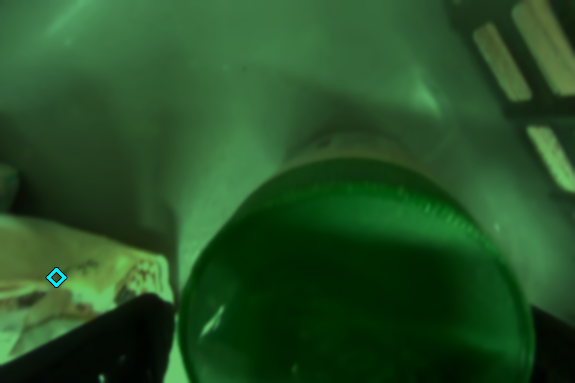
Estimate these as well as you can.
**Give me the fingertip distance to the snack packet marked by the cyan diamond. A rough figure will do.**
4 in

